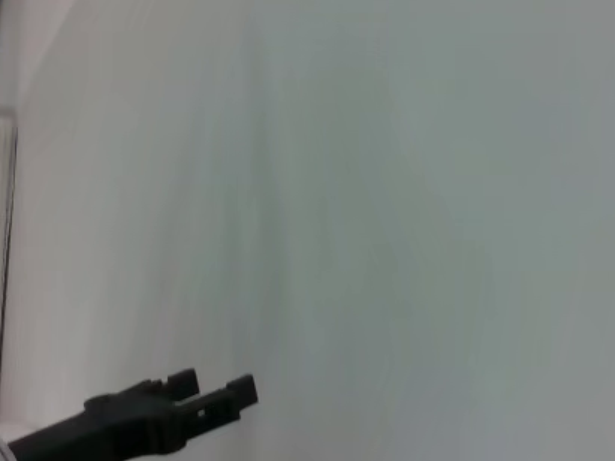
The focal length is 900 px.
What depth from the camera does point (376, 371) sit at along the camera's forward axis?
29.99 inches

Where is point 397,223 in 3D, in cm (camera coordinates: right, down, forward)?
(7.5, -0.6, 75.4)

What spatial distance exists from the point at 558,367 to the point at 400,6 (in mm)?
361

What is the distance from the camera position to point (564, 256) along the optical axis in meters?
0.569

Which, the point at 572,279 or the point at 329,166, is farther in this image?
the point at 329,166

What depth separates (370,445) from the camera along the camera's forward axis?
761 mm

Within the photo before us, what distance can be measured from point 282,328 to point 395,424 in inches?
9.36

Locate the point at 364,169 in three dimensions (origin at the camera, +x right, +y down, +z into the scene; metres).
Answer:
(0.051, -0.055, 0.811)

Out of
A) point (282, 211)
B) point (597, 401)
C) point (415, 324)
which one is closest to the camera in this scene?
point (597, 401)

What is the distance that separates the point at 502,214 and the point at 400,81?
7.48 inches

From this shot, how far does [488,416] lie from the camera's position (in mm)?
625

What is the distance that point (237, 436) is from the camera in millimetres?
1018

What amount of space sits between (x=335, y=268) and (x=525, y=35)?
0.306 metres

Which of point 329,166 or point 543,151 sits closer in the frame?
point 543,151

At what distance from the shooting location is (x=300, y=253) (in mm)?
917

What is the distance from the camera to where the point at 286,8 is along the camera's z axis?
3.286 ft

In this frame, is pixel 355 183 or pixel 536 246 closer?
pixel 536 246

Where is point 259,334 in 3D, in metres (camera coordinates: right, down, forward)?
(-0.052, 0.113, 0.988)

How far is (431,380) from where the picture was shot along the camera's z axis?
689 millimetres

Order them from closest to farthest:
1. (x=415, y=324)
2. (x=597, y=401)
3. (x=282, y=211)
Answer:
1. (x=597, y=401)
2. (x=415, y=324)
3. (x=282, y=211)

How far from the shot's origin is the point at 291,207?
3.104ft

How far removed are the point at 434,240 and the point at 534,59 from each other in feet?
0.536

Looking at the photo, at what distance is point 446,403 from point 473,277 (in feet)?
0.322
